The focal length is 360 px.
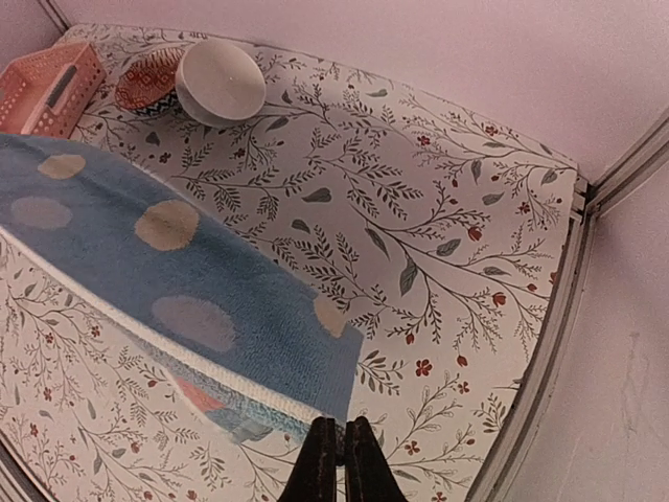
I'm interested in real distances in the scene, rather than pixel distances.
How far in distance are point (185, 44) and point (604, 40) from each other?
0.596m

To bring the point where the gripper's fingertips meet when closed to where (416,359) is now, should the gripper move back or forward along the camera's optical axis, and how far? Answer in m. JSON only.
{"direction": "forward", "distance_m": 0.230}

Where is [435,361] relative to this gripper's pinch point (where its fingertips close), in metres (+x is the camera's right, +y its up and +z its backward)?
(0.093, -0.056, -0.227)

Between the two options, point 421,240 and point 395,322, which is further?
point 421,240

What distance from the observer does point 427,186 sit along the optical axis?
38.1 centimetres

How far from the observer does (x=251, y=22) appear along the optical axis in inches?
17.52

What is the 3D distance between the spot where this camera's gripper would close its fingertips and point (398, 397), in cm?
24.3

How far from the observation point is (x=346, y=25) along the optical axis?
1.266 ft

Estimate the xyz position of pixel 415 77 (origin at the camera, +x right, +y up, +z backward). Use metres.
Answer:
(0.102, 0.220, -0.416)

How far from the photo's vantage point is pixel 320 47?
44.1 centimetres

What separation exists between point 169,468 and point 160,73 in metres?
0.522

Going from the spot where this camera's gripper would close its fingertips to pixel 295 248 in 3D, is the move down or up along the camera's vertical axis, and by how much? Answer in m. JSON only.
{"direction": "up", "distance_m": 0.052}

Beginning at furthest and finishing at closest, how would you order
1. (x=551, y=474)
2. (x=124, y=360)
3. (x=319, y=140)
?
(x=319, y=140)
(x=124, y=360)
(x=551, y=474)

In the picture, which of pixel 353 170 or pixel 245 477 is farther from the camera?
pixel 353 170

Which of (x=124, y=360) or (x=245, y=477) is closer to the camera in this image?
(x=245, y=477)

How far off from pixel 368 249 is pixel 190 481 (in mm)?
309

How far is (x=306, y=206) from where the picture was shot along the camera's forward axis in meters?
0.382

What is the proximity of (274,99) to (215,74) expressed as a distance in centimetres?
8.6

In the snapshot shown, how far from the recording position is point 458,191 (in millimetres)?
377

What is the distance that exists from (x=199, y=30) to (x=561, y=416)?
75.7cm

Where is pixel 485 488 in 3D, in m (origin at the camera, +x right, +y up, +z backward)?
(0.150, -0.242, -0.280)

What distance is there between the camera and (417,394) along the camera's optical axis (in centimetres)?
31.2

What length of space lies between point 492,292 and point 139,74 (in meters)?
0.549

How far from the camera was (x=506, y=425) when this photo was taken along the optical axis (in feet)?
0.981

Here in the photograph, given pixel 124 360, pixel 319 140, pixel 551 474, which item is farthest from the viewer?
pixel 319 140

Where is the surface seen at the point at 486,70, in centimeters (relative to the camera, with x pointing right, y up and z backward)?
(17.2, 20.3, -34.8)

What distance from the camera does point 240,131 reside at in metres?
0.424
